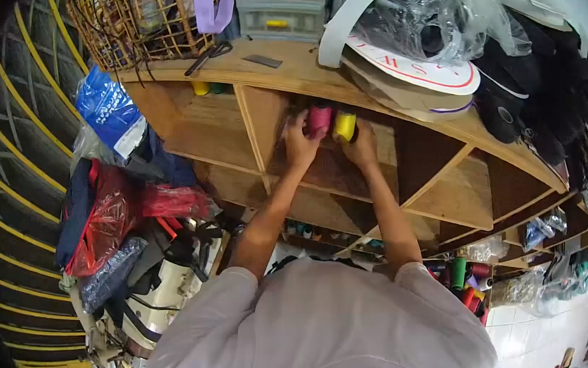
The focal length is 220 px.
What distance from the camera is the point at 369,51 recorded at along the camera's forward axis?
0.190m

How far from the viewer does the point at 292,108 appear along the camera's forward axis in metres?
0.584

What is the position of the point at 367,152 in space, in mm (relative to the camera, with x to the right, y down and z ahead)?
(154, -67, 444)

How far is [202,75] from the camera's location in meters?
0.277

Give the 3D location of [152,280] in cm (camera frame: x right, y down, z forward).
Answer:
(-44.3, 29.6, 53.6)

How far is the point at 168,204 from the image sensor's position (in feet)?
2.080

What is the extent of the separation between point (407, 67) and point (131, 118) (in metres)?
0.757

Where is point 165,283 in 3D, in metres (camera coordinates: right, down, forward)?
(-0.404, 0.308, 0.556)

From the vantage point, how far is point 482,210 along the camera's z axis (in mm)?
455

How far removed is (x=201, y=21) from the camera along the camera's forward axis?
0.682ft

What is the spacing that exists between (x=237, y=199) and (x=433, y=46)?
31.81 inches

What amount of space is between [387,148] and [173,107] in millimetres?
622

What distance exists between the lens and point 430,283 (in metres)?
0.267

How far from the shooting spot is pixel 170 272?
57.7cm

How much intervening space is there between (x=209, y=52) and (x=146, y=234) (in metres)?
0.556

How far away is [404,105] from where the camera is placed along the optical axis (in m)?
0.188
